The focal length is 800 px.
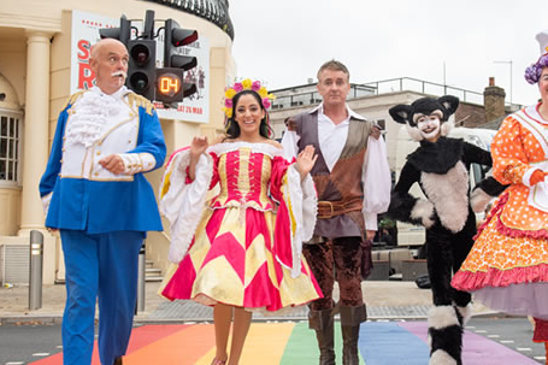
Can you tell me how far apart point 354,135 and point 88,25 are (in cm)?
1363

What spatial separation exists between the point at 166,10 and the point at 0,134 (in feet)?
16.0

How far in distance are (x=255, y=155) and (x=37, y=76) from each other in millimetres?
13556

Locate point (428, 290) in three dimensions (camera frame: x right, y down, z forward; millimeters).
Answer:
(2692, 1893, 13772)

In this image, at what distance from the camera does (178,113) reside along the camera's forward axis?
736 inches

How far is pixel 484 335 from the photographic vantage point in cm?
816

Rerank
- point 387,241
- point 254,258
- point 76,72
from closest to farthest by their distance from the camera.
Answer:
point 254,258 < point 76,72 < point 387,241

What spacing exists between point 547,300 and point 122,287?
2515mm

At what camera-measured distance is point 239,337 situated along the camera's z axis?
15.8ft

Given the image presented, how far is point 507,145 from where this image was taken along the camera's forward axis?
202 inches

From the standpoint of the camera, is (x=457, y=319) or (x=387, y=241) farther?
(x=387, y=241)

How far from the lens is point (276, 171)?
4956 mm

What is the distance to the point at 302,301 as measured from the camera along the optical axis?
455 cm

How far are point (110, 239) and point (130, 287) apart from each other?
333 mm

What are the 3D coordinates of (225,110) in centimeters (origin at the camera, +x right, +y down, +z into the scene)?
(-32, -48, 530)

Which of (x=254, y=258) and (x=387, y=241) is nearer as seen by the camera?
(x=254, y=258)

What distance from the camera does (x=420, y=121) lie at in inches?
221

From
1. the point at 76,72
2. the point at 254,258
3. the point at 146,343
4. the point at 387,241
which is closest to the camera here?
the point at 254,258

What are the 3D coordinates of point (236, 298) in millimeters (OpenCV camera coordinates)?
(-202, 626, 4305)

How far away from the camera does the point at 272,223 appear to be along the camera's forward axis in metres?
4.81

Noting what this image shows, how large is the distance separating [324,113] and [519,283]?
70.8 inches

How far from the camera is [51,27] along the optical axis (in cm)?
1754

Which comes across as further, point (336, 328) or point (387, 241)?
point (387, 241)
